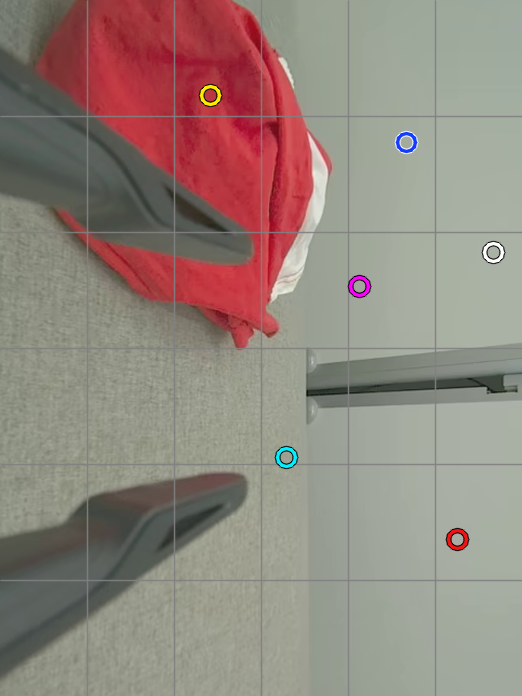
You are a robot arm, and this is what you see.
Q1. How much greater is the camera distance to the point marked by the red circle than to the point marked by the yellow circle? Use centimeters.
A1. 39.4 cm.

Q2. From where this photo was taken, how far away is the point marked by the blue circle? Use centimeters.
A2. 74.4 cm.

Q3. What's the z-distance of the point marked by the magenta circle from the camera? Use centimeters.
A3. 73.8 cm.

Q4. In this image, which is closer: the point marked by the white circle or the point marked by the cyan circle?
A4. The point marked by the cyan circle.

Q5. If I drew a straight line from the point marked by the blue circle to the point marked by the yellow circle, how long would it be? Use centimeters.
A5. 60.1 cm.

